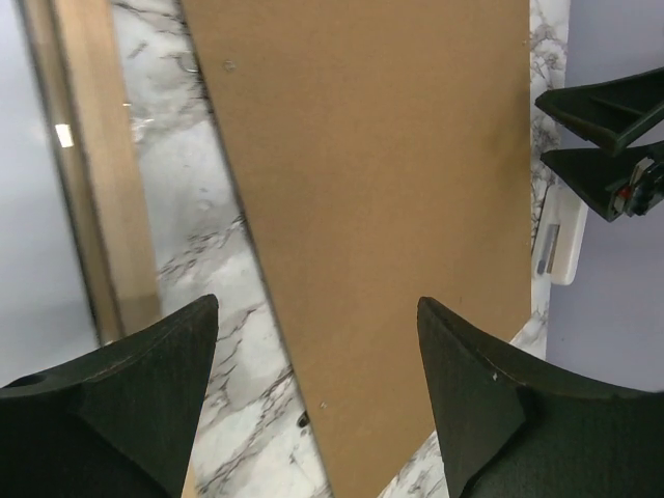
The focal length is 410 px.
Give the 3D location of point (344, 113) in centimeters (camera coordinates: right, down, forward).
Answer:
(0.5, -7.8, 22.5)

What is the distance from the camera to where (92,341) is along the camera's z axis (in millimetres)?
152

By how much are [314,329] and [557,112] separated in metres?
0.247

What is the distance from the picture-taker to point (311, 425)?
0.253 meters

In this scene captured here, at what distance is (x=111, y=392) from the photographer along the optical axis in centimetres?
7.8

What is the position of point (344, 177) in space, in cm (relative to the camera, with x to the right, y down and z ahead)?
(0.5, -4.4, 23.4)

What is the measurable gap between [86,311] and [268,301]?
0.281 ft

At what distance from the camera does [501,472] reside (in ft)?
0.247

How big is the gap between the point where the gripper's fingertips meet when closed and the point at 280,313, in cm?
7.5

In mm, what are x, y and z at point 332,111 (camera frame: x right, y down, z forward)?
(-2, -77, 219)

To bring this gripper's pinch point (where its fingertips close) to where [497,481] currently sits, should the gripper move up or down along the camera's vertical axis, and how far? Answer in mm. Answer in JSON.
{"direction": "down", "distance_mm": 25}

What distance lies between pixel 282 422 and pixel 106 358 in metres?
0.166

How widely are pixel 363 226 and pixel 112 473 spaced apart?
0.194 metres

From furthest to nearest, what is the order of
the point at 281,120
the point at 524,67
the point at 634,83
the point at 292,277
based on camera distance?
1. the point at 524,67
2. the point at 634,83
3. the point at 292,277
4. the point at 281,120

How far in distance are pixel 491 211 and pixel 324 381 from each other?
0.711 feet

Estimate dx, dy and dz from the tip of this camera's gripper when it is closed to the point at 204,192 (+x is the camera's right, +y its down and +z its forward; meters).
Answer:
(-0.051, -0.046, 0.029)

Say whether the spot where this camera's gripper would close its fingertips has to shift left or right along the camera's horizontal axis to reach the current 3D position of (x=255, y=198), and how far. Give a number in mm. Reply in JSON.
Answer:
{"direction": "left", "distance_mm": 32}

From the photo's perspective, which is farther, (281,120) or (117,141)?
(281,120)

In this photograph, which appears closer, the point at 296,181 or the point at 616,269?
the point at 296,181

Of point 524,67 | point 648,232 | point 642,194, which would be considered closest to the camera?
point 642,194

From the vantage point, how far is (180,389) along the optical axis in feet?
0.366

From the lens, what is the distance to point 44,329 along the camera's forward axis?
141 millimetres

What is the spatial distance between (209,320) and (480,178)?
274 mm

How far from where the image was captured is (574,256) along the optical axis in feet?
1.397

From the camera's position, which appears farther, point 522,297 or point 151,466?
point 522,297

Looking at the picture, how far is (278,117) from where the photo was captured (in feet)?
0.647

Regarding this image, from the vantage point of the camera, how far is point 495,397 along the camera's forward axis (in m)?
0.078
